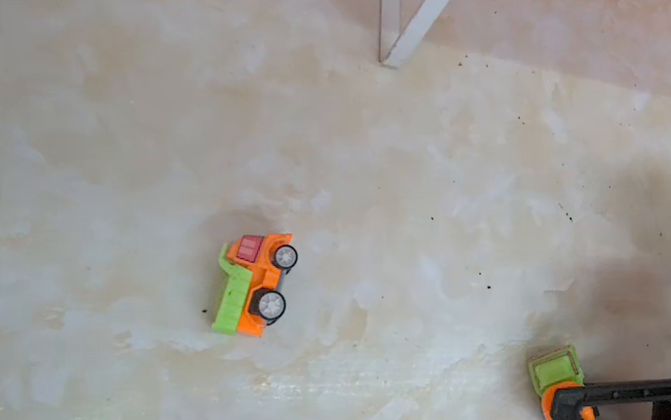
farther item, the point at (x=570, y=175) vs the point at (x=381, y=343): The point at (x=570, y=175).
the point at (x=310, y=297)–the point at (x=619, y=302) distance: 20.6 cm.
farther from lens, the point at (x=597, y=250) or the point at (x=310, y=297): The point at (x=597, y=250).
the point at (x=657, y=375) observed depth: 34.7 cm.
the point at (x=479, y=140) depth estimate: 35.6 cm.
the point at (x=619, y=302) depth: 35.3 cm.
